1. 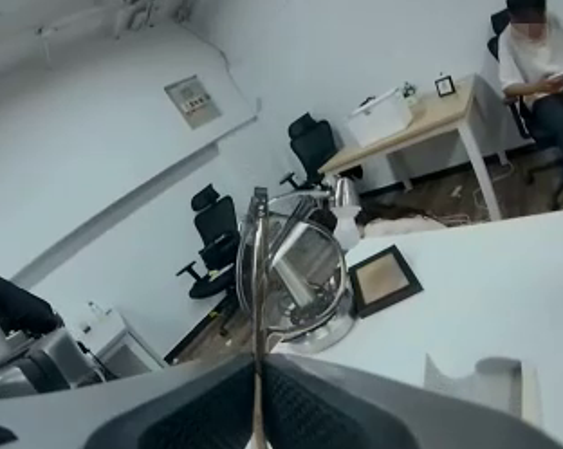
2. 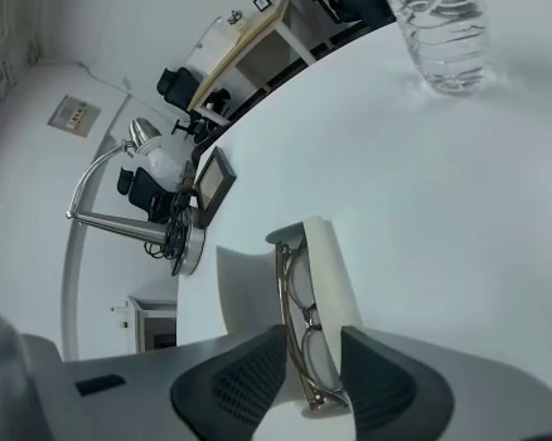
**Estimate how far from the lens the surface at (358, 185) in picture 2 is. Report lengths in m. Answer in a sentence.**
Seen from the camera, the surface at (358, 185) in picture 2 lies at a depth of 0.16 meters.

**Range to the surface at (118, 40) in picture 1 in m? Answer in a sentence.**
In camera coordinates, the surface at (118, 40) in picture 1 has a depth of 2.22 meters.

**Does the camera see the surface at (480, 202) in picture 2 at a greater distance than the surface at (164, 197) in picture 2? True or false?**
false

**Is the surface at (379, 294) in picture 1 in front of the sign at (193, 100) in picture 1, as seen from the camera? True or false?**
true

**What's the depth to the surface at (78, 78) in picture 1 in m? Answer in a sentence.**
The depth of the surface at (78, 78) in picture 1 is 1.96 meters.

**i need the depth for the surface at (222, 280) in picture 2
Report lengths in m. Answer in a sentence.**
The distance between the lens and the surface at (222, 280) in picture 2 is 0.19 meters.

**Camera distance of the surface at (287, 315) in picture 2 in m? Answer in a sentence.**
Seen from the camera, the surface at (287, 315) in picture 2 lies at a depth of 0.17 meters.

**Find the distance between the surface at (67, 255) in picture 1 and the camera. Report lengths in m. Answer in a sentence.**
From the lens, the surface at (67, 255) in picture 1 is about 1.84 meters away.

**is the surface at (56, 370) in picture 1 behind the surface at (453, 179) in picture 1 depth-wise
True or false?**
false

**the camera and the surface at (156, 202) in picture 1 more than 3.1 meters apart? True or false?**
false

